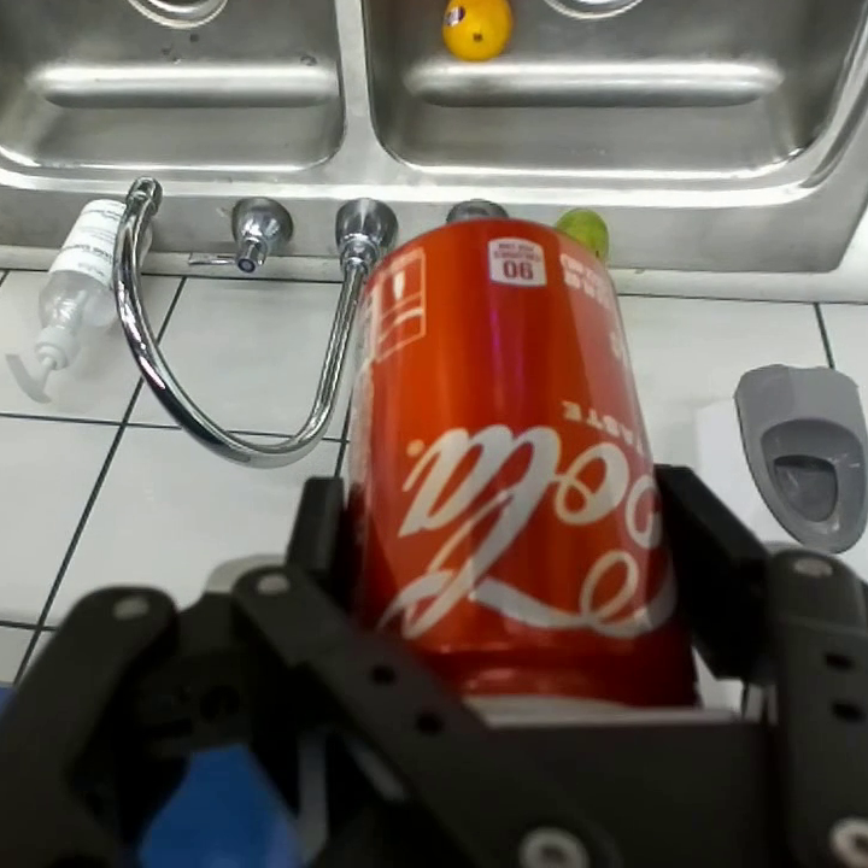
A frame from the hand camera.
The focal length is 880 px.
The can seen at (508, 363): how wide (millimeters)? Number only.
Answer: 51
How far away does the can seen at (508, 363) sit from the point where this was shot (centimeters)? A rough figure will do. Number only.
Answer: 15
